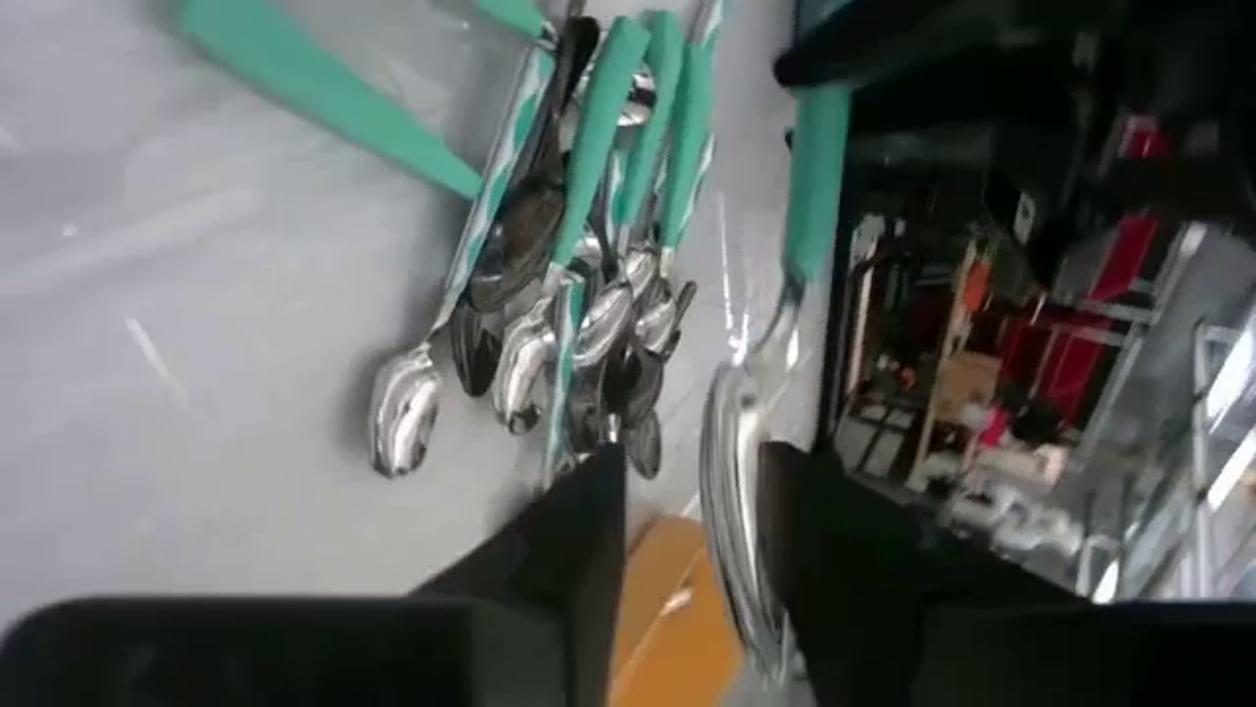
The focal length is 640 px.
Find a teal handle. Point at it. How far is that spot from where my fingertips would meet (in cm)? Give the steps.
Where the fingertips would meet: pixel (693, 464), depth ≈ 10.9 cm
Teal handle: pixel (242, 30), depth ≈ 16.6 cm
Ahead = object depth - fingertip depth = 16.6 - 10.9 = 5.7 cm
Right of the fingertips ≈ -11.4 cm
Down from the fingertips ≈ -10.4 cm
Distance = sqrt(ahead^2 + right^2 + down^2) = sqrt(5.7^2 + (-11.4)^2 + (-10.4)^2) = 16.5 cm
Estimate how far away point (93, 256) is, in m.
0.162
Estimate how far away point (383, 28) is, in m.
0.208
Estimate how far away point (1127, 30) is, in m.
0.163
